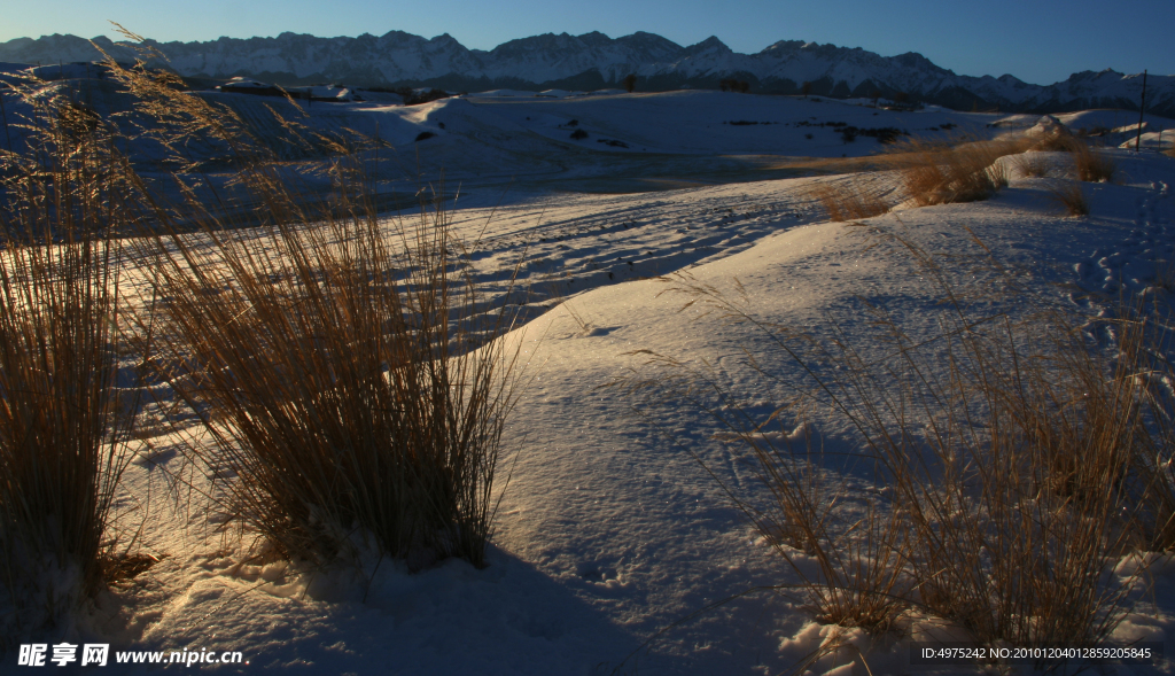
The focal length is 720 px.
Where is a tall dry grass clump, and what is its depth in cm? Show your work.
Location: (324, 347)
Opposite edges: (115, 64), (472, 562)
Size in pixels = √((472 - 115)² + (562 - 64)²) = 613 px
Real size ≈ 192.3 cm
Distance from the camera = focal length · real size / size in pixels = 720 · 192.3 / 613 = 225.9 cm
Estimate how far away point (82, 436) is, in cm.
209.6
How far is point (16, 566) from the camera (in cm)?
203.2
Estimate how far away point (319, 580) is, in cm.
219.5
